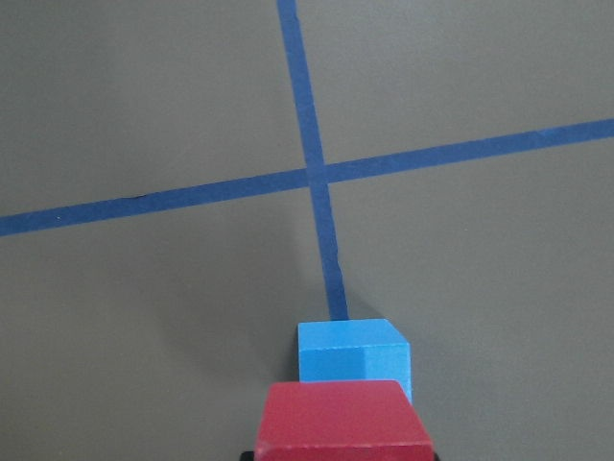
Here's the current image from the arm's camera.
A straight line from the point at 585,280 to the red block located at 342,419 would be 7 inches long.
The point at 303,109 and the point at 373,309 sit about 4 inches from each other.
Measured from the camera, the point at 303,109 is 9 inches away.
Measured point to point, the point at 508,131 and the point at 28,52 are 10 inches apart.
